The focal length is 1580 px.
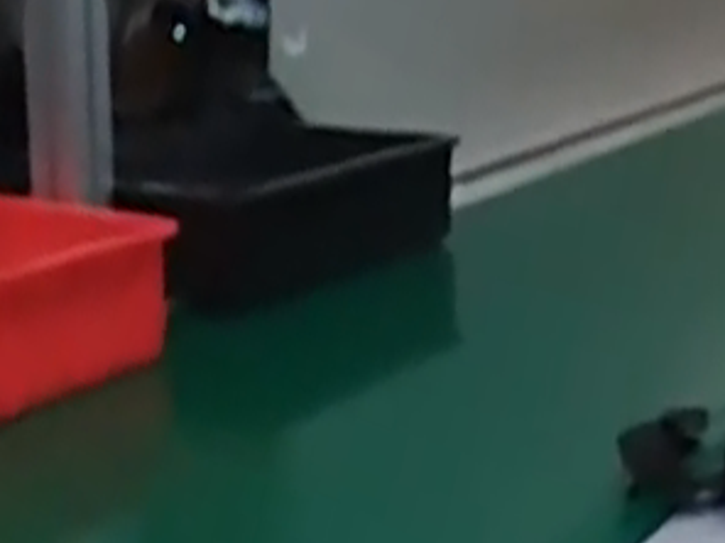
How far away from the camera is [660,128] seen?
154.6 centimetres

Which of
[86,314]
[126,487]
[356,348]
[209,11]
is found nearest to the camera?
[86,314]

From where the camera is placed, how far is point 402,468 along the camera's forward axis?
119.7 cm

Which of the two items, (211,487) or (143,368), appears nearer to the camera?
(143,368)

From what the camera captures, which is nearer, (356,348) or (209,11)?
(356,348)

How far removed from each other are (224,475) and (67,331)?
20.5 centimetres

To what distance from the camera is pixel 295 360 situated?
3.491 feet

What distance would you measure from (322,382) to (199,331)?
13.4cm

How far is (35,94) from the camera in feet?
3.627

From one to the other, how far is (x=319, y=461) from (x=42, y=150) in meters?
0.297

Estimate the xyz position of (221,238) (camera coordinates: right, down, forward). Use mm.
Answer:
(-108, -25, 1207)

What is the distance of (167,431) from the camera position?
3.301 feet

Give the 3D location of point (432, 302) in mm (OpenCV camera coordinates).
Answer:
(53, 23, 1207)

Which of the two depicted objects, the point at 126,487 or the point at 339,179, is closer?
the point at 126,487

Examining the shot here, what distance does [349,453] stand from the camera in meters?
1.140

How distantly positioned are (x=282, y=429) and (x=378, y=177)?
0.203 meters

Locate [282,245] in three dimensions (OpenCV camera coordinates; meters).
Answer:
(-0.061, -0.020, 1.214)

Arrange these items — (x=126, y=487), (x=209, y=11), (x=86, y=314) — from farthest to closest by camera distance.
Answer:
(x=209, y=11) > (x=126, y=487) > (x=86, y=314)

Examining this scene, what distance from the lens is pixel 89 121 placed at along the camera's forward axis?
3.594 ft

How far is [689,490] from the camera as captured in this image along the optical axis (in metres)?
0.730

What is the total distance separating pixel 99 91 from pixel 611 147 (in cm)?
61.7

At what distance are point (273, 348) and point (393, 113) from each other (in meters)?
1.053

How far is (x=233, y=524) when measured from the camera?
1071 millimetres
